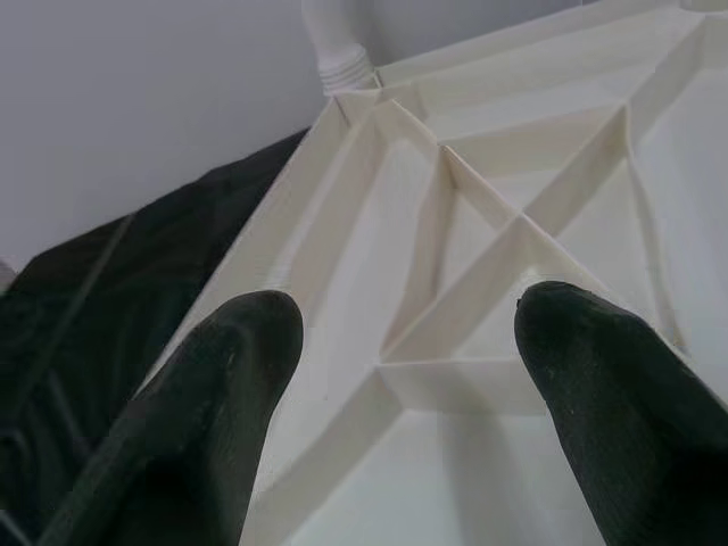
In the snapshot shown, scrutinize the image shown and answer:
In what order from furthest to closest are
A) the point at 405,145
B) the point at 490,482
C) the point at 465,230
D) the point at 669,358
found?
the point at 405,145, the point at 465,230, the point at 490,482, the point at 669,358

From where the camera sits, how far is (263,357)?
3.22 inches

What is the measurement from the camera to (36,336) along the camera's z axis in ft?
1.241

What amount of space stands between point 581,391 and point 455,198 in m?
0.187

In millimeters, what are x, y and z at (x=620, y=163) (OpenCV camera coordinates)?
(121, -53, 220)

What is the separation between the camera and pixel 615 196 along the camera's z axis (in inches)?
8.12

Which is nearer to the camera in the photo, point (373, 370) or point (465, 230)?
point (373, 370)

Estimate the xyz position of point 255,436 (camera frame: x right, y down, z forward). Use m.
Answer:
(-0.019, 0.028, 0.078)

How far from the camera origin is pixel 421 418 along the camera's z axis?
16.4 centimetres

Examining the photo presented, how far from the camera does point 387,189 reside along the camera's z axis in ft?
0.958

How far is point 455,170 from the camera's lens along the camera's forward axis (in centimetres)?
25.7

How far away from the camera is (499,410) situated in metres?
0.154

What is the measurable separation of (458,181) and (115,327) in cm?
26.4

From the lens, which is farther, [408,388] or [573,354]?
[408,388]

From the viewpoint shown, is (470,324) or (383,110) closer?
(470,324)

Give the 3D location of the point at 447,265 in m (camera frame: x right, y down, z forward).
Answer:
(0.036, -0.003, 0.215)

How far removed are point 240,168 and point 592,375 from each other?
1.528 ft

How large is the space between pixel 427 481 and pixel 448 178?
16.7cm

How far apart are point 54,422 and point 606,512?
12.29 inches

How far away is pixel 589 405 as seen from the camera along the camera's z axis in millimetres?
74

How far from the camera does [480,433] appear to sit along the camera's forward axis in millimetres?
151

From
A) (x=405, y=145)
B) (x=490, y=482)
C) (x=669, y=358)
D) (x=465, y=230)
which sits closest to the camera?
(x=669, y=358)

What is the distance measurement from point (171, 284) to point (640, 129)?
320 millimetres
